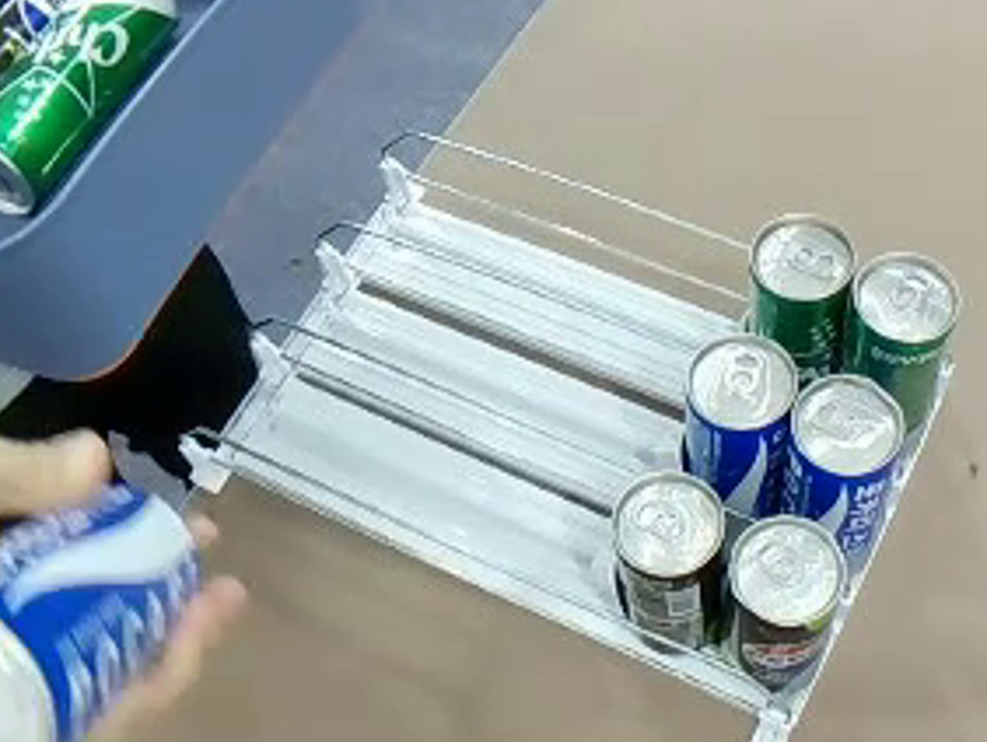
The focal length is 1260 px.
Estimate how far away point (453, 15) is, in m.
2.128
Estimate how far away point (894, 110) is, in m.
0.802
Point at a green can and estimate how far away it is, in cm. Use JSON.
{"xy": [19, 148], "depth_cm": 50.5}
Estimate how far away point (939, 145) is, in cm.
78.6
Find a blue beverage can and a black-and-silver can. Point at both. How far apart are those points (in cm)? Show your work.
Blue beverage can: pixel (852, 435), depth ≈ 55.0 cm
Black-and-silver can: pixel (670, 509), depth ≈ 56.5 cm
Offset across the image ≈ 8.7 cm
Depth offset = 56.5 - 55.0 = 1.5 cm
Total distance = √(offset across the image² + depth offset²) = √(8.7² + 1.5²) = 8.8 cm
